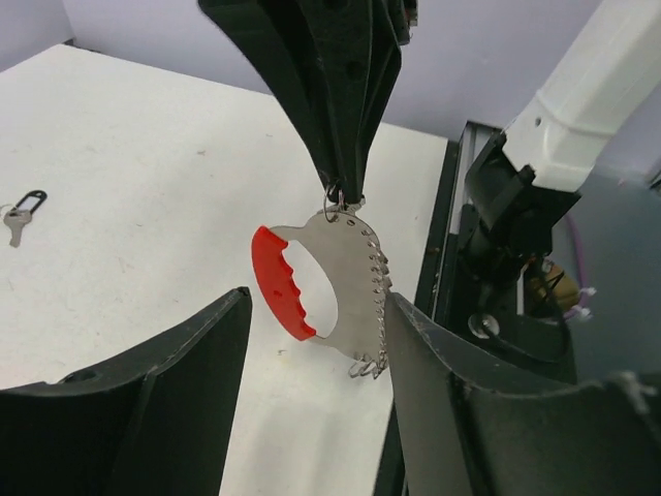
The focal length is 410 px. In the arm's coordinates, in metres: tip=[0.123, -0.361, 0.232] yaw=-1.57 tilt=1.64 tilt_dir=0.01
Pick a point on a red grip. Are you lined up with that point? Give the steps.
Red grip: at (272, 269)
Where the gripper would land if it went straight down: (292, 469)
Error right in the image ≈ -0.024 m
Error up in the image ≈ 0.081 m
Image right, in the arm's axes = (cos(yaw), sin(yaw)) = (cos(-1.57), sin(-1.57)) = (0.001, -1.000)
Image up, in the arm's axes = (-sin(yaw), cos(yaw)) = (1.000, 0.001)
Move = error right × image right + error up × image up = -0.024 × (0.001, -1.000) + 0.081 × (1.000, 0.001) = (0.081, 0.024) m
New position = tip + move = (0.123, -0.361) + (0.081, 0.024) = (0.204, -0.337) m
Distance to move = √(0.081² + 0.024²) = 0.084 m
Lined up (within 0.02 m)? 0.084 ≥ 0.02, so no
